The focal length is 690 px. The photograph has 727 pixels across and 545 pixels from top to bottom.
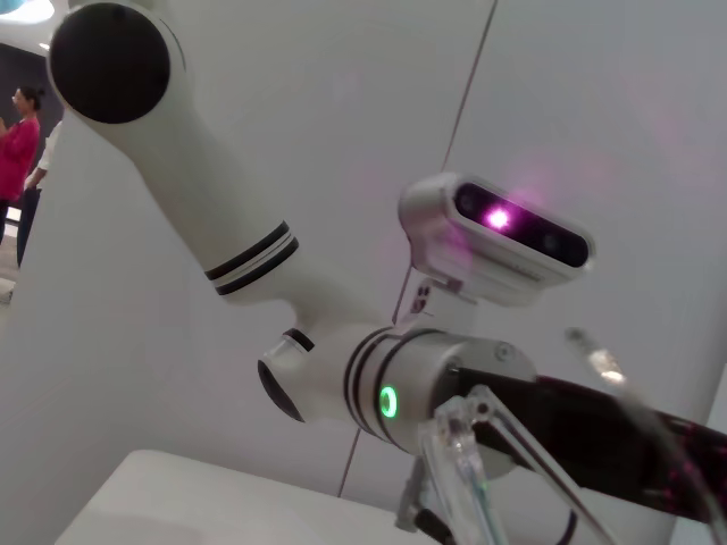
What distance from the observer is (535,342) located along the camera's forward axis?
2.470ft

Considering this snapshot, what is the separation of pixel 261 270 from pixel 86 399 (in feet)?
1.376

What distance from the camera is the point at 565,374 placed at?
758 mm

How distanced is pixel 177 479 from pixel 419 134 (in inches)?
16.50

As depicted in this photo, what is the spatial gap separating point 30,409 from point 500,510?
0.509 m

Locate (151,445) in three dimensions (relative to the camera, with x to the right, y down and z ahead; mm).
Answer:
(-228, 178, 722)

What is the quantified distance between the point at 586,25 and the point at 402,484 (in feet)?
1.744

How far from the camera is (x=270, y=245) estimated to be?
391mm

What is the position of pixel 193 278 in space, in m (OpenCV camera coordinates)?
(-0.184, 0.004, 0.716)

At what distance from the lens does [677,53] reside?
2.458 ft

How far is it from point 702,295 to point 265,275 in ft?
1.851

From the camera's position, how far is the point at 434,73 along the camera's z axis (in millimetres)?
726

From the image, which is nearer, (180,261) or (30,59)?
(180,261)

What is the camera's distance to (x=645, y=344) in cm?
76.2

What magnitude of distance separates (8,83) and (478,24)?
438.6 cm

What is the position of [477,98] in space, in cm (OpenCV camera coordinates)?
(11.3, -18.8, 73.1)

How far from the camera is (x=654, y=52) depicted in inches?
29.40

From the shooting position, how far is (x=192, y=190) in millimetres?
370

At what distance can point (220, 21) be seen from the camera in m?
0.704

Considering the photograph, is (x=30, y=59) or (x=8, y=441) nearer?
(x=8, y=441)
